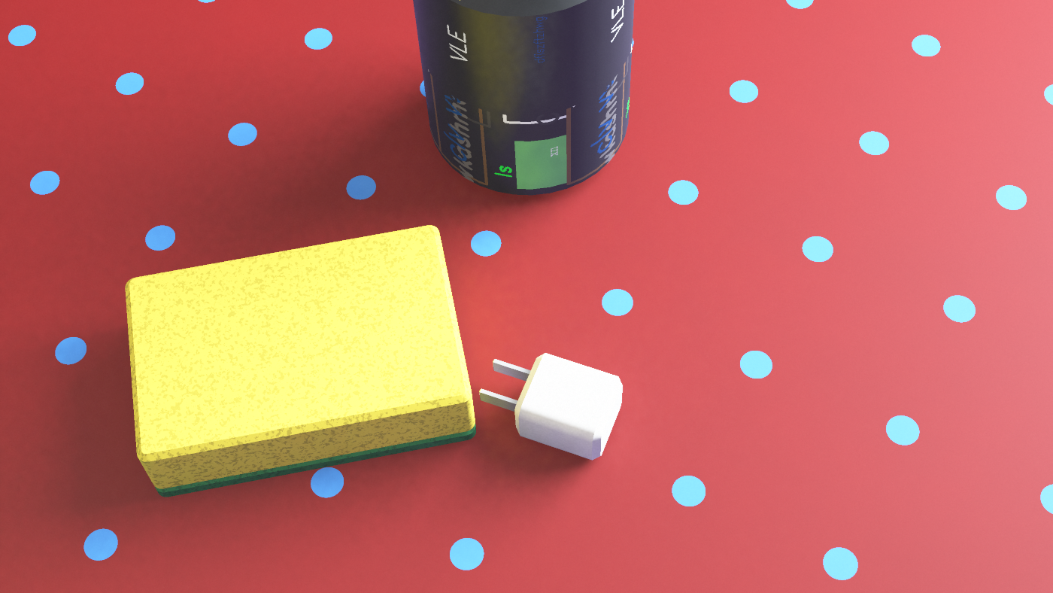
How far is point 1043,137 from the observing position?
601mm

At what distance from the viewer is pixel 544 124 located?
54.9cm

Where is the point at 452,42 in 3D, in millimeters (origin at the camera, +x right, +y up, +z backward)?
(-25, 87, -522)

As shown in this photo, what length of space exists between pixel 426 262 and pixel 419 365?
4.2 centimetres

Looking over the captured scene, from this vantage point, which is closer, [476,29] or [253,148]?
[476,29]

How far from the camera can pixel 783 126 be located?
0.61 m

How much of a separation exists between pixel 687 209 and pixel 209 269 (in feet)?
0.60

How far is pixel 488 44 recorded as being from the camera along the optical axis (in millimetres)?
513

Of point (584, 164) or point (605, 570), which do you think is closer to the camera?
point (605, 570)

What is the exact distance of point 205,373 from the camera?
0.52 m

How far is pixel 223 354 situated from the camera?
0.52 m

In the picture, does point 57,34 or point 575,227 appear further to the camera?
point 57,34

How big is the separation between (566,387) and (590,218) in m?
0.09

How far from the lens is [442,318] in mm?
528

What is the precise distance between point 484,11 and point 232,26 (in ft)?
0.59

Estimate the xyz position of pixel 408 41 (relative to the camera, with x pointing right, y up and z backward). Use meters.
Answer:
(-0.049, 0.106, -0.635)

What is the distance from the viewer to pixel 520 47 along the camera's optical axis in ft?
1.68
